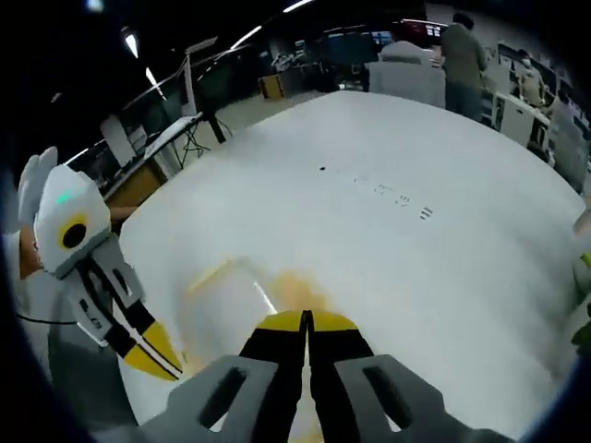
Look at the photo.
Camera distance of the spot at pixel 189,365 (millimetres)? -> 175 mm
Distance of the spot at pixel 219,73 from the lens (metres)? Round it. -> 3.63 m
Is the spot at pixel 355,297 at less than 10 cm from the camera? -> no
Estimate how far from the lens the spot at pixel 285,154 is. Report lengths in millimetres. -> 455 mm
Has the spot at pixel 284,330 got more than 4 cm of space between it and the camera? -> yes
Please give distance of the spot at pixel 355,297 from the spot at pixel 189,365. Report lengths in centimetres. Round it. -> 24 cm
